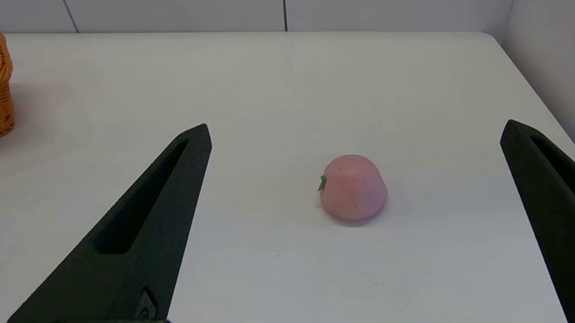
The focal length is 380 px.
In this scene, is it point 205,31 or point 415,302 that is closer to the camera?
point 415,302

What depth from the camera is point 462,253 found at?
0.965ft

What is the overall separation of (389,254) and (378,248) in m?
0.010

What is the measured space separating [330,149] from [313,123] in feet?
0.183

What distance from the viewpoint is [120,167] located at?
16.29 inches

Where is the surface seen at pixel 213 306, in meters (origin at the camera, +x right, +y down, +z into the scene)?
(-0.052, 0.104, 0.282)

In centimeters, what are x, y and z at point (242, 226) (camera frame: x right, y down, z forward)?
(-3.8, 5.6, 33.6)

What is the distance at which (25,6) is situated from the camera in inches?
27.78

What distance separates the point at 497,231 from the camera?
0.307 m

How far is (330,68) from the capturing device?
0.560 meters

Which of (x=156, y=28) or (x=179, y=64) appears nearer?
(x=179, y=64)

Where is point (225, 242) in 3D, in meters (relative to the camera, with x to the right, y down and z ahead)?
(-0.051, 0.067, 0.326)

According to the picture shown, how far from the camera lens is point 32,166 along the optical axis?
1.404 feet

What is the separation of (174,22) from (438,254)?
23.82 inches

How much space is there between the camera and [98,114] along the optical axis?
0.500 metres

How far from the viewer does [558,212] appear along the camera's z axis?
3.40 inches

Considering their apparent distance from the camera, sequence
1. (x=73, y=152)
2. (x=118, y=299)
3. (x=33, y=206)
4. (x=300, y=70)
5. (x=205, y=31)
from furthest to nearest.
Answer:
1. (x=205, y=31)
2. (x=300, y=70)
3. (x=73, y=152)
4. (x=33, y=206)
5. (x=118, y=299)

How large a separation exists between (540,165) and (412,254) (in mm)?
218

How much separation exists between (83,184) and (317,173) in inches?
9.17

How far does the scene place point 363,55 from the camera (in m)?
0.585

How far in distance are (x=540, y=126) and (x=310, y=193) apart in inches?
11.27

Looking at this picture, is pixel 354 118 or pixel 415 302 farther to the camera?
pixel 354 118

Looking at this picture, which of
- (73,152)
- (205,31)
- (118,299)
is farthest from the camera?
(205,31)
